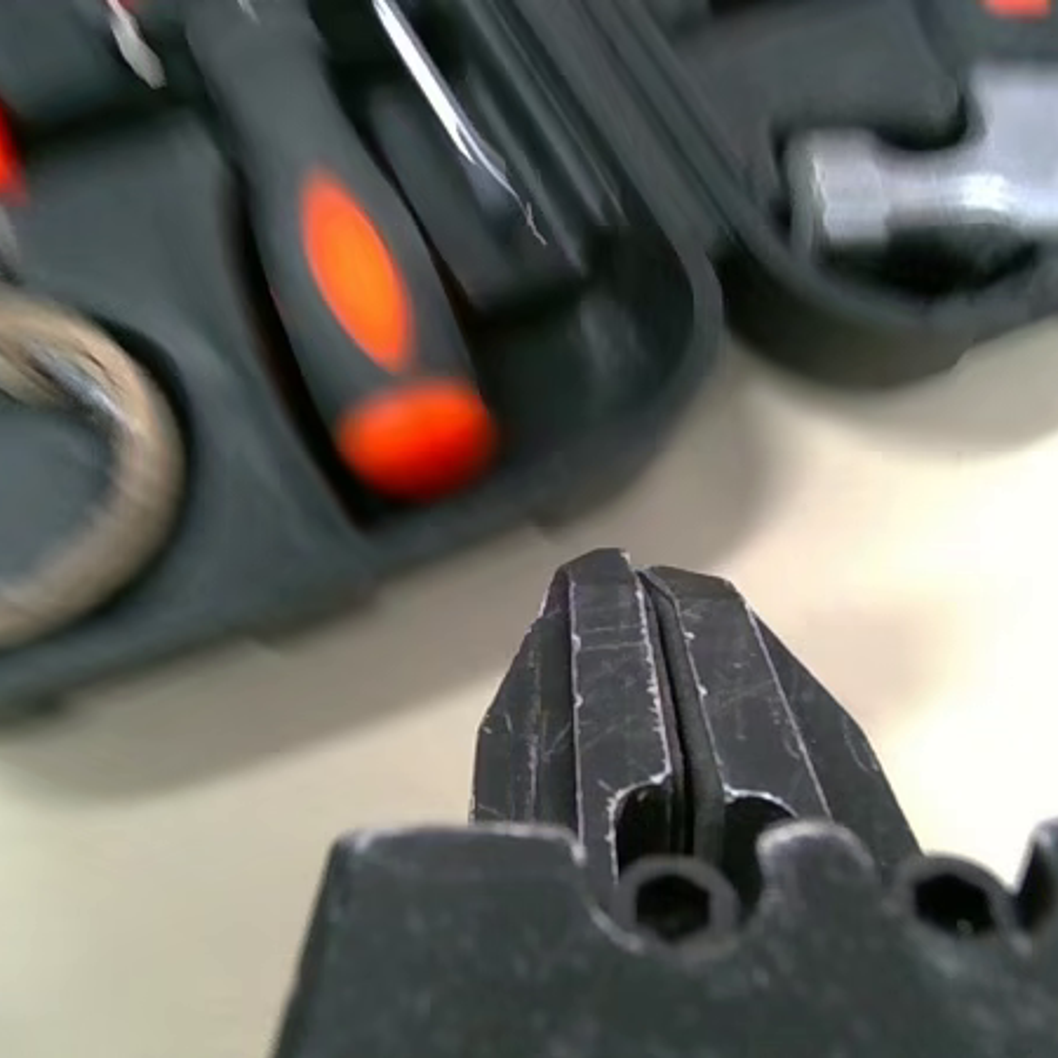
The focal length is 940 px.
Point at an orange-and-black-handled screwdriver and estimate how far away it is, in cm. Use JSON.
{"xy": [358, 295], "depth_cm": 13.8}
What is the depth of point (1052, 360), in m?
0.157
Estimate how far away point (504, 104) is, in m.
0.159
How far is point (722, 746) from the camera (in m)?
0.067
